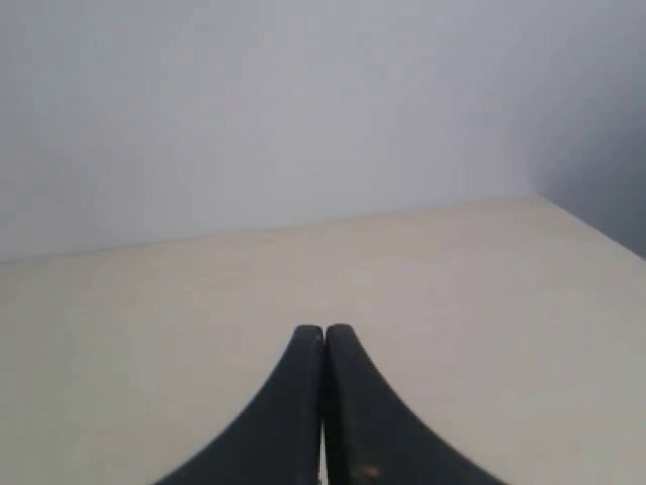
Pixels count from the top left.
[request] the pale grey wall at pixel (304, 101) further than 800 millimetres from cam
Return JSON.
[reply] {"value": false}
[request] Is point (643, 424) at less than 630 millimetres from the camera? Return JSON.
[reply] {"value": true}
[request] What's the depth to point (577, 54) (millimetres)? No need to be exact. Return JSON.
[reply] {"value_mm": 631}
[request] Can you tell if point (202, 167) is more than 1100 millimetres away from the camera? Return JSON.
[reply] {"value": false}
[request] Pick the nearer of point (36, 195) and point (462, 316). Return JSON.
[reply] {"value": "point (462, 316)"}
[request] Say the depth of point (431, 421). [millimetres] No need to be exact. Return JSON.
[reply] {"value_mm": 375}
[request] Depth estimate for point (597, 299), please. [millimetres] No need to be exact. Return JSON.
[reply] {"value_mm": 502}
